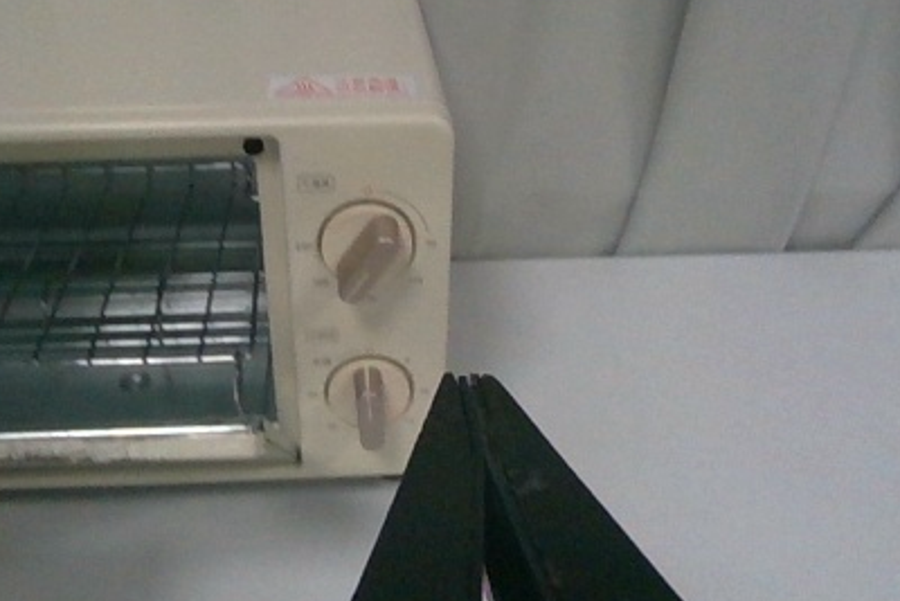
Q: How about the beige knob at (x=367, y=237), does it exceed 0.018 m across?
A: Yes
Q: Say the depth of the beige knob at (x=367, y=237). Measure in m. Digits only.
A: 0.335
